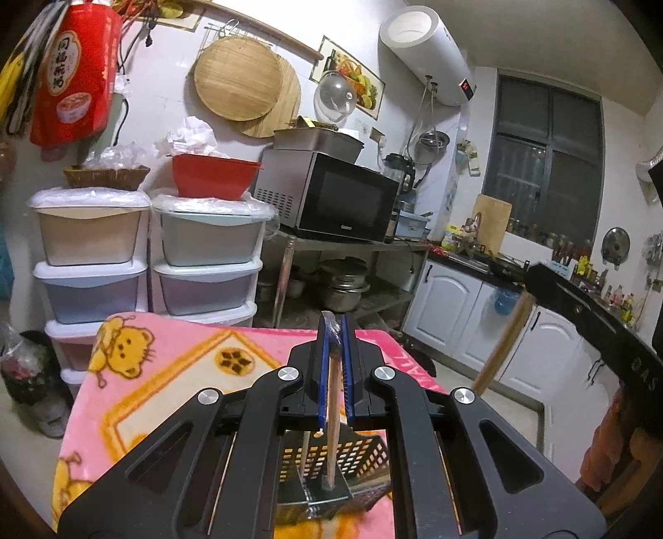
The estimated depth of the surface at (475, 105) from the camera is 1.75 metres.
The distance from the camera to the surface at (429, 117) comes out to 1.73 metres.
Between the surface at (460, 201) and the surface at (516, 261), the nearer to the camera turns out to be the surface at (516, 261).
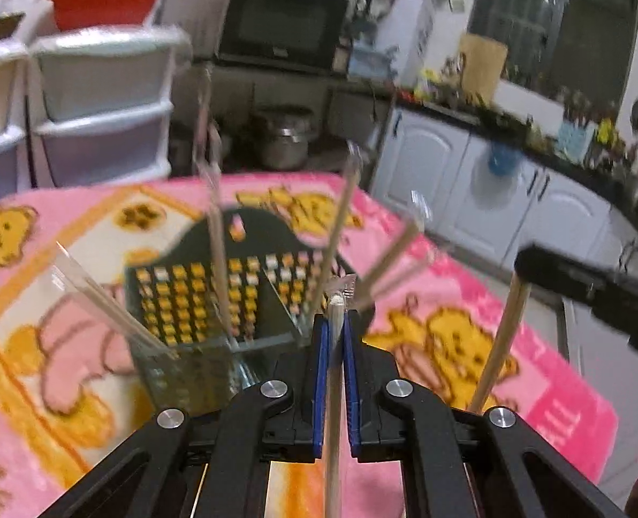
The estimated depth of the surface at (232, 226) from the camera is 0.24 metres.
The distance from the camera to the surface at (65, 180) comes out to 0.55 metres.
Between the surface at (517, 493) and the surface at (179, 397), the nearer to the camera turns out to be the surface at (517, 493).
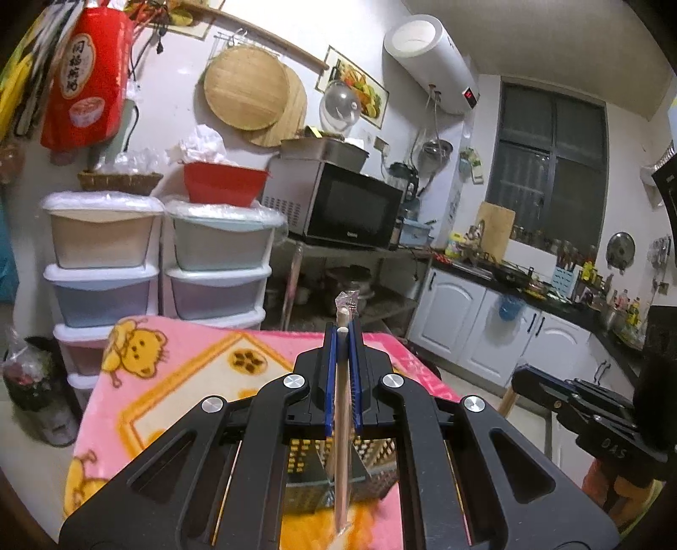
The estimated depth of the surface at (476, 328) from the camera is 1.53 metres.
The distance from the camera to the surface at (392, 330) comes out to 1.70 metres.
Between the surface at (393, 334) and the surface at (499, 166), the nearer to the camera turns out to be the surface at (393, 334).
